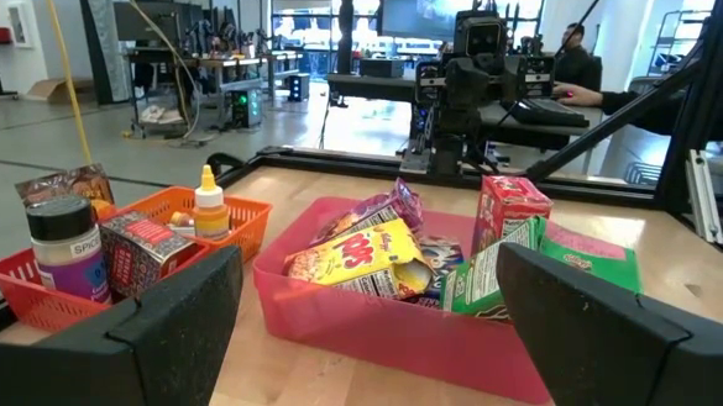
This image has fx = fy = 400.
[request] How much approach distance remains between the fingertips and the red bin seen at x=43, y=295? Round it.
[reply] 17 cm
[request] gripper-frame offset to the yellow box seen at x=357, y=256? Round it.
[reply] Right 1 cm; down 11 cm; forward 20 cm
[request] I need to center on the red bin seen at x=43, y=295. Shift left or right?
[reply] Left
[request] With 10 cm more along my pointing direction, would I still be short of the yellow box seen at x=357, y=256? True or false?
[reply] True
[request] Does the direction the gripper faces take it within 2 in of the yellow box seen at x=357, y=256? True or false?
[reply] False
